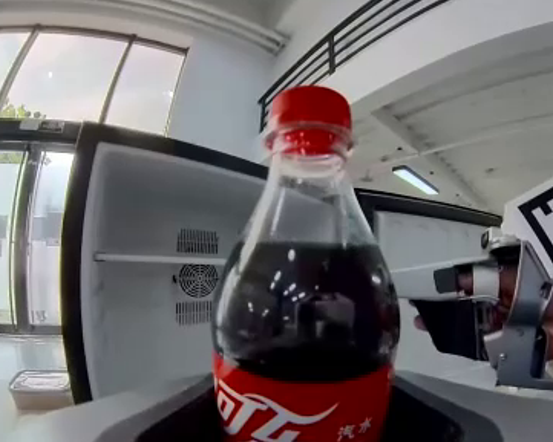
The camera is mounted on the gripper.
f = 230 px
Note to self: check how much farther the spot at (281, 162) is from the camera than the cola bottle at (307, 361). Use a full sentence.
The distance from the camera to the spot at (281, 162) exceeds that to the cola bottle at (307, 361) by 0.023 metres.
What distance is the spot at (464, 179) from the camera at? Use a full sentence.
The depth at the spot at (464, 179) is 3.092 metres.
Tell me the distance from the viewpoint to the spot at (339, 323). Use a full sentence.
From the viewpoint of this photo, the spot at (339, 323) is 0.047 metres away.
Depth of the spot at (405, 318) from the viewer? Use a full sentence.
The estimated depth of the spot at (405, 318) from the camera is 0.368 metres.
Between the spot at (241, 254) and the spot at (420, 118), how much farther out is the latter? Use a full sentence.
The spot at (420, 118) sits deeper in the scene than the spot at (241, 254), by 2.069 metres.
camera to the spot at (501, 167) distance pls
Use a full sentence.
In camera coordinates, the spot at (501, 167) has a depth of 2.436 metres.
